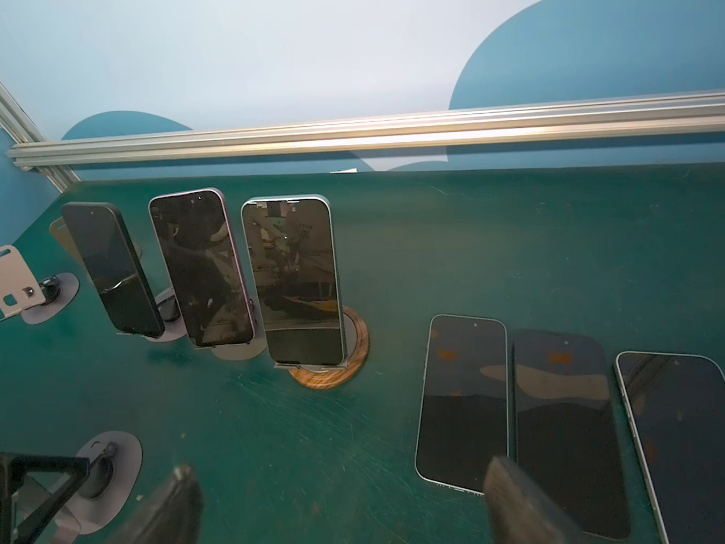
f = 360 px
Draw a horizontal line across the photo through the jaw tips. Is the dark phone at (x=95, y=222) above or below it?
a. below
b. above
b.

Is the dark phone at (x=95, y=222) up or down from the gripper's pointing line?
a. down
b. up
a.

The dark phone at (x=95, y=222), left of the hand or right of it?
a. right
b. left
b.

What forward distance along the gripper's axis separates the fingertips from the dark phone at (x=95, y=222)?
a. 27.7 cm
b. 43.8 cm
a.

